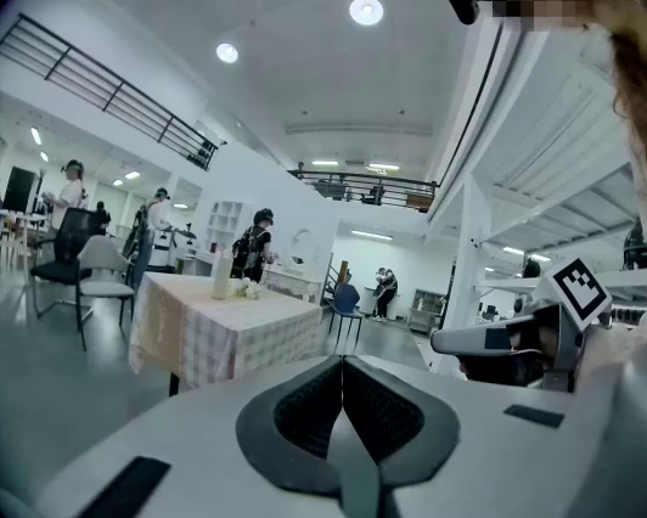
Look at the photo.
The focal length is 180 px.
### Let me know the depth of the bottle at (220, 274). Roughly is fine.
0.7 metres or so.

### Can you tell how far the spot at pixel (213, 173) is from the camera? Roughly is fine.
I'd estimate 4.3 metres.

### Compute the depth of the spot at pixel (455, 173) in camera coordinates. Roughly is fine.
That's 2.0 metres.

### The spot at pixel (226, 181) vs the spot at pixel (382, 159): is the first one farther from the camera?
Nope

### Tell me the distance from the viewpoint to the spot at pixel (172, 251). Roughly is fine.
Roughly 3.5 metres.

### Distance of the spot at pixel (453, 316) from the lens? Roughly is fine.
It's roughly 1.5 metres from the lens.

### How far would I have to move to get from the spot at pixel (453, 316) to the bottle at (220, 274) in a straight line? Roughly is fine.
Close to 1.9 metres.

### Depth reading at the spot at pixel (394, 152)? Roughly is fine.
About 6.4 metres.

